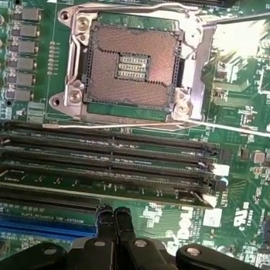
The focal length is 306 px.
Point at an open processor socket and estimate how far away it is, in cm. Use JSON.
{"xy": [127, 69], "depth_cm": 19.8}
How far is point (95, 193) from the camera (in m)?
0.187
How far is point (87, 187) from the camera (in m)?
0.196
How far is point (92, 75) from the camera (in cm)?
19.8
